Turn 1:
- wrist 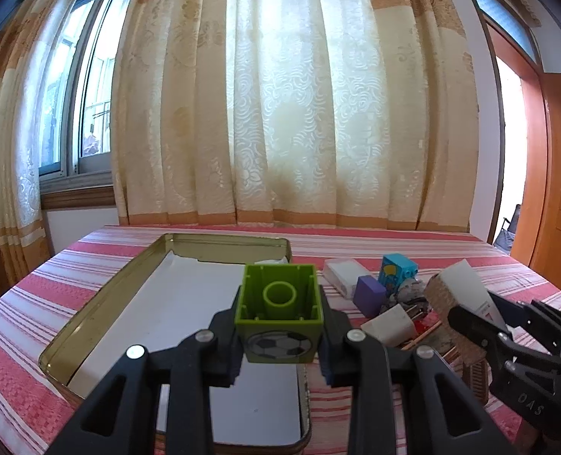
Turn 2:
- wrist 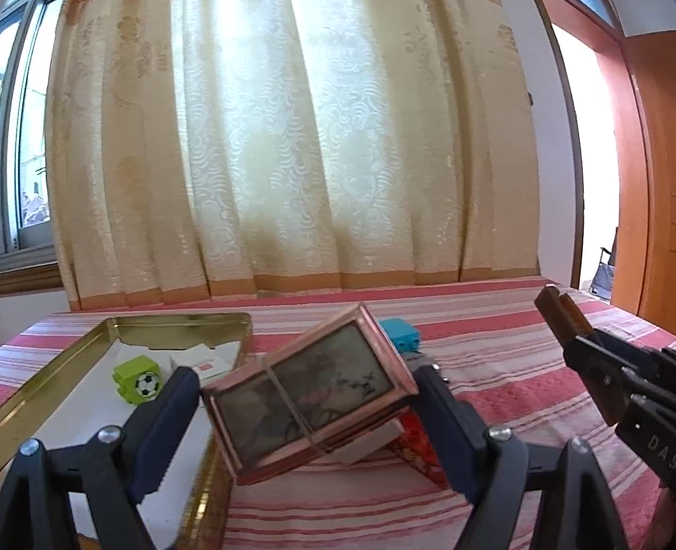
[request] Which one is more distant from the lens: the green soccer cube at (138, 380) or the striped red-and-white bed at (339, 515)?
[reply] The green soccer cube.
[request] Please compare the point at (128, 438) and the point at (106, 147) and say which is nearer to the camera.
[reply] The point at (128, 438).
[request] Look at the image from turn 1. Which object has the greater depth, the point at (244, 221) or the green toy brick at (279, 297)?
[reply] The point at (244, 221).
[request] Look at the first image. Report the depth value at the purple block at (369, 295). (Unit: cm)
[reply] 24.4 cm.
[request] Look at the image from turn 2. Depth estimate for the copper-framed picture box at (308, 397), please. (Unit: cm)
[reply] 9.9 cm.
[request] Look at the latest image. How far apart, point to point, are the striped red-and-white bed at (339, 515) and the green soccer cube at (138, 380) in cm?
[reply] 20.7 cm.
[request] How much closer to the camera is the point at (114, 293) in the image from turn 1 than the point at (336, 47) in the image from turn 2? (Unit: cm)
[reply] 27.1 cm.
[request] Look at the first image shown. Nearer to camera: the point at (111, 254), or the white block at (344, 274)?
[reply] The white block at (344, 274).
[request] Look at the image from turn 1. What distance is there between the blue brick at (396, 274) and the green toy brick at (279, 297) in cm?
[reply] 21.0 cm.
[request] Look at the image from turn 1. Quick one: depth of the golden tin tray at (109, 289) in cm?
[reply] 18.8 cm.
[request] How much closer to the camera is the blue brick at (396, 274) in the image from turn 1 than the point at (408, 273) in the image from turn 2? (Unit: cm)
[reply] 36.4 cm.
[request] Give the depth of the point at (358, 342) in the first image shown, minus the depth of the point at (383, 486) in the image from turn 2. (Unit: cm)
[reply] -9.7 cm.
